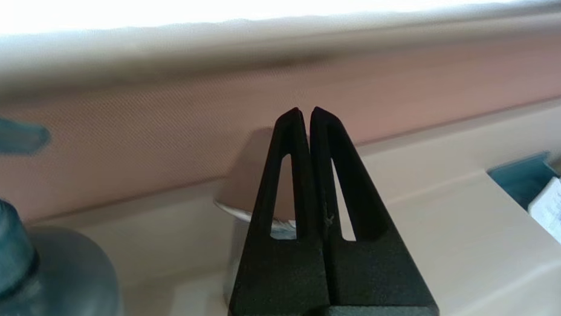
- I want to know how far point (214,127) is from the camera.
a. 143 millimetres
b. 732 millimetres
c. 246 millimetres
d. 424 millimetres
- c
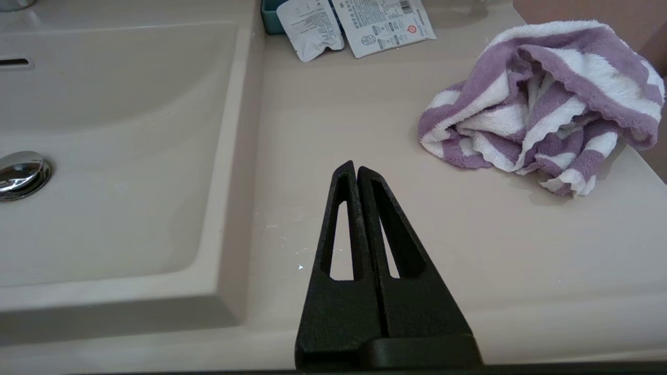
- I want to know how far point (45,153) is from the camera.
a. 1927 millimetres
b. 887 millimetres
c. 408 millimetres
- c
